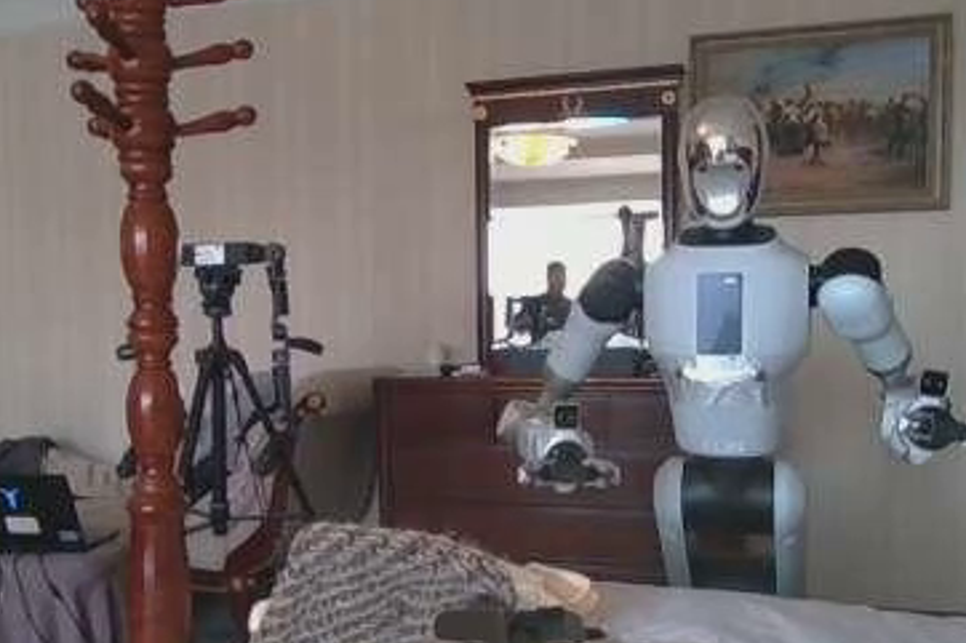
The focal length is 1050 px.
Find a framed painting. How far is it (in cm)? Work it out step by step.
Location: (849, 97)
Edge pixels: (819, 28), (826, 212)
Apparent size = √((826 - 819)² + (212 - 28)²) = 184 px
Actual size ≈ 59.0 cm
Distance = focal length × actual size / apparent size = 1050 × 59.0 / 184 = 336.7 cm
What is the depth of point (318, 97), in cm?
391.4
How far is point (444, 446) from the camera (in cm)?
341.1
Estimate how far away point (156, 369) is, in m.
1.456
